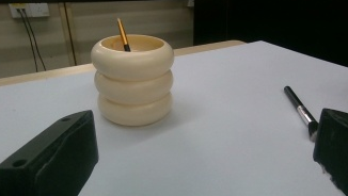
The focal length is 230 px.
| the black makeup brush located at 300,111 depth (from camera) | 34.1 cm. |
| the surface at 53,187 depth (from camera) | 6.2 cm. |
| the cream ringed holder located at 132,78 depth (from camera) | 26.6 cm. |
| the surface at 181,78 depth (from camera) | 44.6 cm. |
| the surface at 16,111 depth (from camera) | 32.9 cm. |
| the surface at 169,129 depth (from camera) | 30.2 cm. |
